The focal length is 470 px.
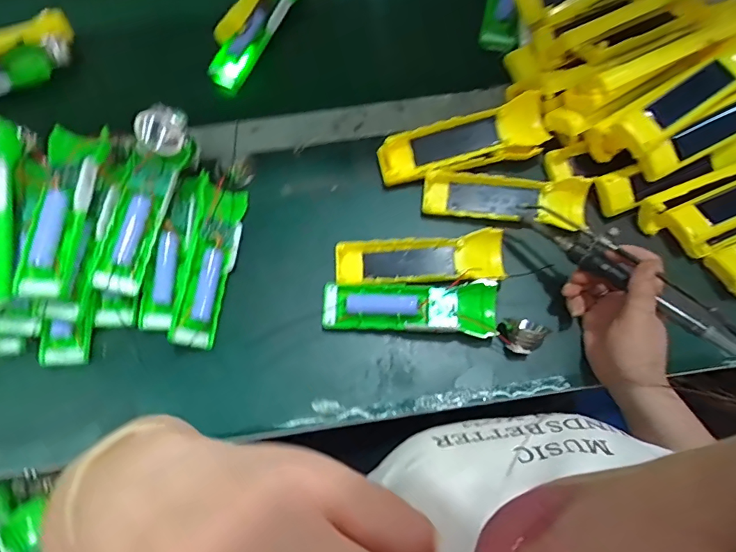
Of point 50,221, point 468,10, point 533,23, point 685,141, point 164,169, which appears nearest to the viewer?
point 50,221

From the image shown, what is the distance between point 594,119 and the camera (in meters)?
0.496

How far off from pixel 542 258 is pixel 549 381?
12.4 cm

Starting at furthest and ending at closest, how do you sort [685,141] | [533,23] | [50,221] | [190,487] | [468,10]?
[468,10] > [685,141] > [533,23] > [50,221] > [190,487]

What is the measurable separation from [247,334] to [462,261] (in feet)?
0.736

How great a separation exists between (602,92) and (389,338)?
1.028 feet

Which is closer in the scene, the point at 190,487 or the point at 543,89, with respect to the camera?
the point at 190,487

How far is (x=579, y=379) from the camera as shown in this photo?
0.450 m

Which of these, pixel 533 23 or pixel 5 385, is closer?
pixel 5 385

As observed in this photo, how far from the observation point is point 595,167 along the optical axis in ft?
1.708

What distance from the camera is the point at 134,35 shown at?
27.57 inches

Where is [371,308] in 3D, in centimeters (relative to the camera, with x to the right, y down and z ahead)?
(0.3, 3.0, 44.0)

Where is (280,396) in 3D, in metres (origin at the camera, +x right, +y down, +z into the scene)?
(-0.083, 0.114, 0.447)

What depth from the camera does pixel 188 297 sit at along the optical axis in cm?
44.8

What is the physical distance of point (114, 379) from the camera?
0.459 metres

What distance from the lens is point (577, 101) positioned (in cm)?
47.8

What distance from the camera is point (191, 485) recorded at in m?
0.135

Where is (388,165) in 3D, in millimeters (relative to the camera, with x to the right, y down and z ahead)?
(22, -118, 501)

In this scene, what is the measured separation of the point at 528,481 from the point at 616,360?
0.175 m

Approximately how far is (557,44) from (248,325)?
444 millimetres

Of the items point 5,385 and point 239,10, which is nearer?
point 5,385

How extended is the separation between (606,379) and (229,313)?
1.171 feet

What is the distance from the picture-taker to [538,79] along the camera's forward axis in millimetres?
503
